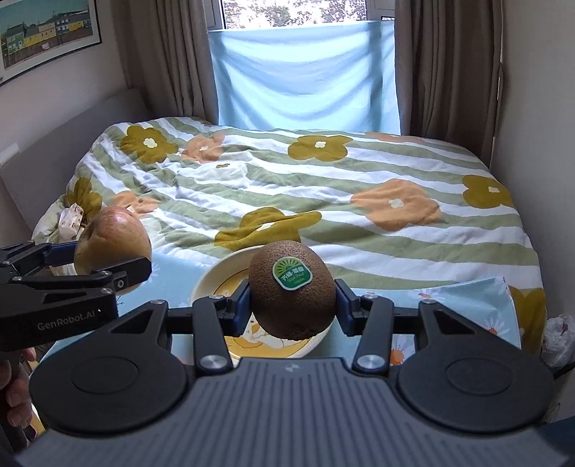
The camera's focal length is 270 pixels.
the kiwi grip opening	1.6 inches
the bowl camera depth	15.9 inches
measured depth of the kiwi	4.6 inches
